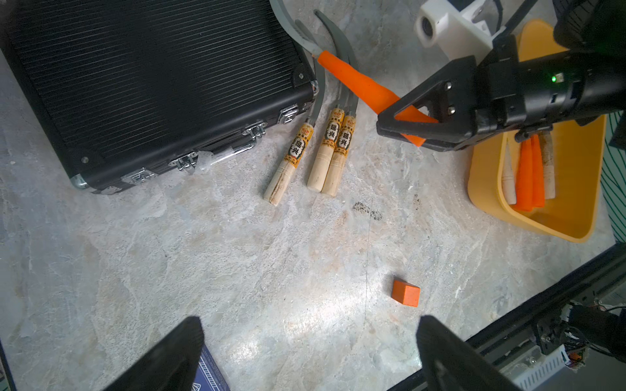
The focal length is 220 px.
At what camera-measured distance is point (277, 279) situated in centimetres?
32.7

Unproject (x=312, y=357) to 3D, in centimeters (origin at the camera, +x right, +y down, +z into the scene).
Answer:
(0.6, 22.6, 33.4)

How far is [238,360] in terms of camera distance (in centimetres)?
30.8

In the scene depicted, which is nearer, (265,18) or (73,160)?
(73,160)

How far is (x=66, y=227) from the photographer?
26.6cm

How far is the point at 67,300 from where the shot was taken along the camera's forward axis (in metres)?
0.263

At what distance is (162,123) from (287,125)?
166 millimetres

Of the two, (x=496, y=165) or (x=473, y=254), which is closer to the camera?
(x=496, y=165)

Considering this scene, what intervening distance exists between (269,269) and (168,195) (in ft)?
0.553

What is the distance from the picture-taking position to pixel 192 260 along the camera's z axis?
300 millimetres

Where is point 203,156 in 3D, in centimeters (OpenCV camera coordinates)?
(-13.6, -5.2, 28.3)

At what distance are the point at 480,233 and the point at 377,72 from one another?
352mm

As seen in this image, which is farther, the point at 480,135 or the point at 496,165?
the point at 496,165

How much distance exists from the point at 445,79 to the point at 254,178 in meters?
0.252

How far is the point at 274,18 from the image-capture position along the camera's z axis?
28.2cm

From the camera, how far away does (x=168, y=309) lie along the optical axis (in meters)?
0.290

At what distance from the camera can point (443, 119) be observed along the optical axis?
0.691 feet
